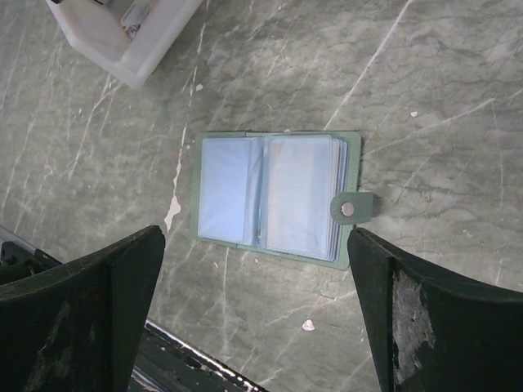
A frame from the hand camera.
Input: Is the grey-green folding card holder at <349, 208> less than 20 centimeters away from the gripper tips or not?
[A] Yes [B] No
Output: A
